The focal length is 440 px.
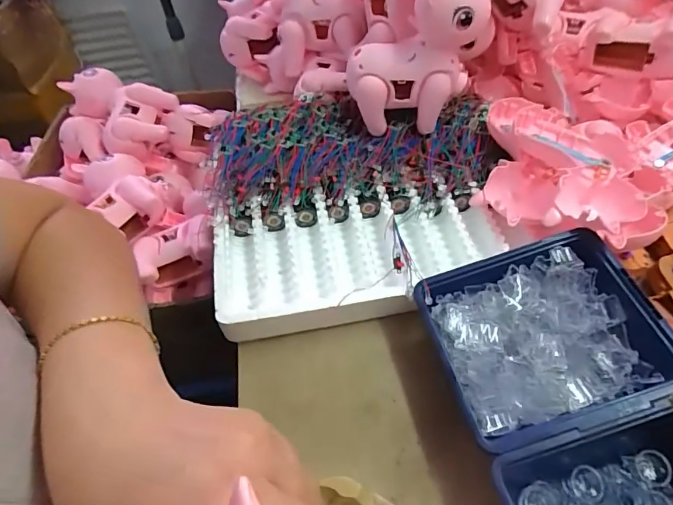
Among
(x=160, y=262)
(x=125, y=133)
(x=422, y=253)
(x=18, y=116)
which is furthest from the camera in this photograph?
(x=18, y=116)

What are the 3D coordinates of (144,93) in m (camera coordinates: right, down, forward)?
(-0.281, -0.234, 0.663)

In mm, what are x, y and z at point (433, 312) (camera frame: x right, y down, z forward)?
(81, 50, 363)

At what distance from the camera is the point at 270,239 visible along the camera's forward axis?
18.02 inches

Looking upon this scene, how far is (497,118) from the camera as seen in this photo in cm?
49.1

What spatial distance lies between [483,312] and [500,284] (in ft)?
0.098

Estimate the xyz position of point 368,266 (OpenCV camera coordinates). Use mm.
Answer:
(30, 13, 413)

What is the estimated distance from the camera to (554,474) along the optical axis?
32.2 centimetres

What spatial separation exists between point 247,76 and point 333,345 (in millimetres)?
464

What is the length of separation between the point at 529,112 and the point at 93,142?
589 mm

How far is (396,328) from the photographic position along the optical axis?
0.403m

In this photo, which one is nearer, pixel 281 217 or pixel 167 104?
pixel 281 217

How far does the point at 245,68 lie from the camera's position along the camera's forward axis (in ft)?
2.155

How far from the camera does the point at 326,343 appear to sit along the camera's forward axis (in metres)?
0.400

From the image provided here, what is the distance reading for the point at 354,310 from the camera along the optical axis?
0.389 m

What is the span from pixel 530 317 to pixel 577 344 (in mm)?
40

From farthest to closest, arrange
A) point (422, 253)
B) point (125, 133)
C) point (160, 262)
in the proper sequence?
point (125, 133) > point (160, 262) > point (422, 253)

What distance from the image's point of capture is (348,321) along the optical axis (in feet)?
1.324

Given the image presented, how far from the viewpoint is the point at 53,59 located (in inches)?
47.85

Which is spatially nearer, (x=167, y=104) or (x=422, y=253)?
(x=422, y=253)

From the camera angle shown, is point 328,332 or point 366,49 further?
point 366,49

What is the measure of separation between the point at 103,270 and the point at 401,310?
0.242 metres

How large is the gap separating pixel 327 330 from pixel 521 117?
0.955 ft
